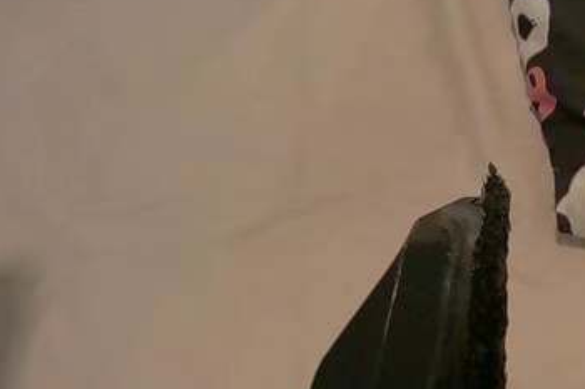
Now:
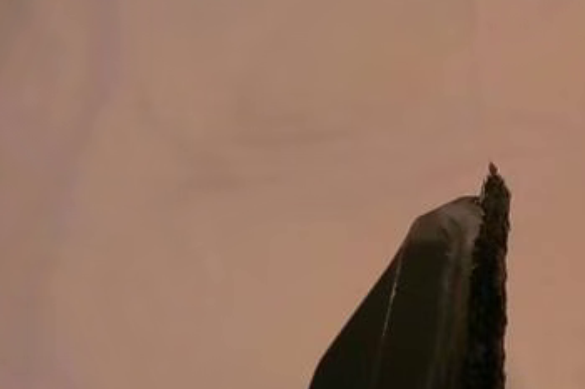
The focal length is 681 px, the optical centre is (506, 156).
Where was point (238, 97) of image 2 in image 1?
[98, 178]
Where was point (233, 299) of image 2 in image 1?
[80, 362]
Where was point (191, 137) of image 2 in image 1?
[56, 220]
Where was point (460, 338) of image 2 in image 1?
on the gripper
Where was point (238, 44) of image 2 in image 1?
[102, 129]
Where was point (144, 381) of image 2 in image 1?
out of view
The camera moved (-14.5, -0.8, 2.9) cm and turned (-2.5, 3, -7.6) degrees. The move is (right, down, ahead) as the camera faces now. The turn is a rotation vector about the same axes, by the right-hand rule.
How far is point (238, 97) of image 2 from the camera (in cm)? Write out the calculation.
Same point in image 1: (98, 178)
Lens distortion: small
Corrected for the turn = (98, 178) rotated by (2.5, -3, 7.6) degrees = (50, 90)
Shift in x = 50 - 238 = -188 px
Pixels from centre = 50 - 506 = -456 px
Depth = (focal length * move right - pixels from centre * move ahead) / shift = (681 * (-14.5) - (-456) * 2.9) / (-188) = (-9874.5 - (-1322.4)) / (-188) = -8552.1 / (-188) = 45.5 cm
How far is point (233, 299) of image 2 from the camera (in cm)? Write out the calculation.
Same point in image 1: (80, 362)
Lens distortion: too large to triangulate
Depth by eye ~ 37.2 cm
